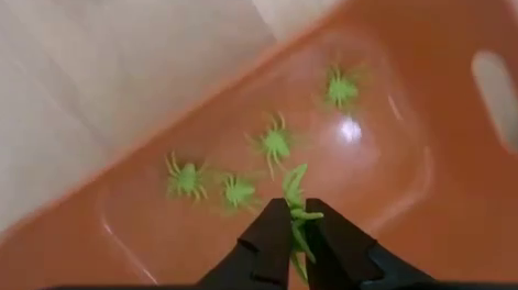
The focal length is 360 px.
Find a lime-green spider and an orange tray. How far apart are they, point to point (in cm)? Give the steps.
Lime-green spider: at (185, 181), depth ≈ 19.5 cm
Orange tray: at (471, 205), depth ≈ 18.0 cm
Gap in the image plane ≈ 14.7 cm
Depth gap = 19.5 - 18.0 = 1.5 cm
Total distance = sqrt(gap in the image plane^2 + depth gap^2) = sqrt(14.7^2 + 1.5^2) = 14.8 cm
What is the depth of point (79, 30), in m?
0.17
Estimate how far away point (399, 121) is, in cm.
20.1
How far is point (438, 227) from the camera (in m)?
0.19
